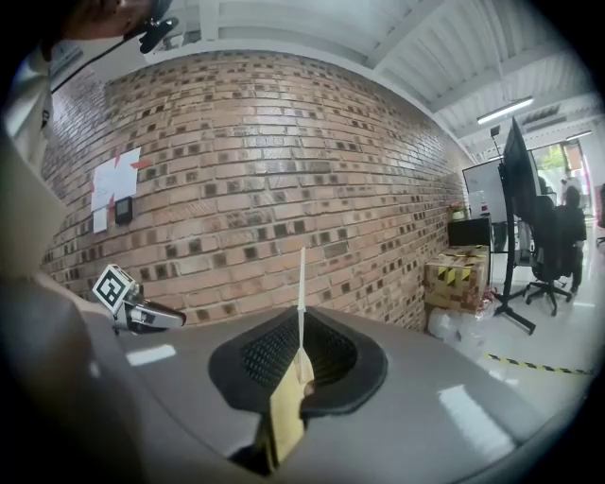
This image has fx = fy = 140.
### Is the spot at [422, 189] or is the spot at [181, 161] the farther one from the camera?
The spot at [422, 189].

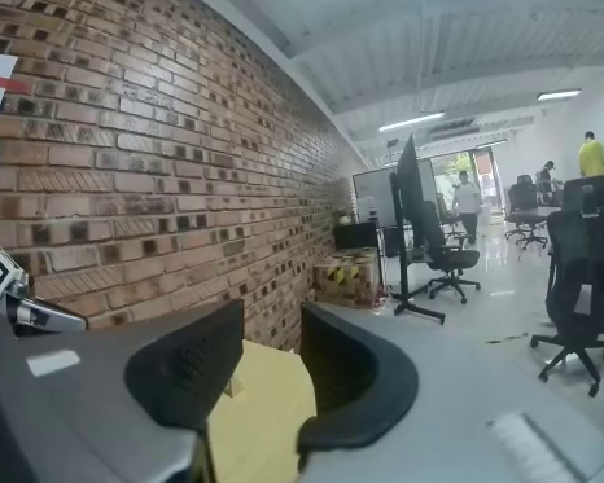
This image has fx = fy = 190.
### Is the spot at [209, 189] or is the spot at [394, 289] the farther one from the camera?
The spot at [394, 289].

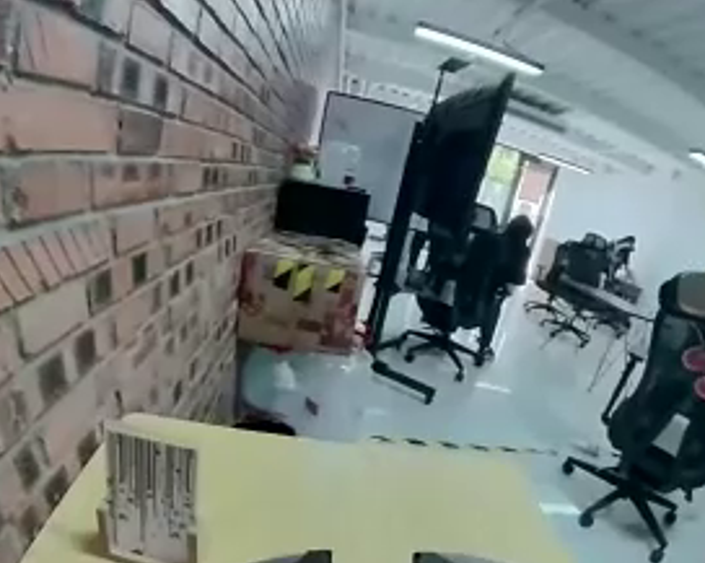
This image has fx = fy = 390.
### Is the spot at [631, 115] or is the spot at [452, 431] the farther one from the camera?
The spot at [631, 115].

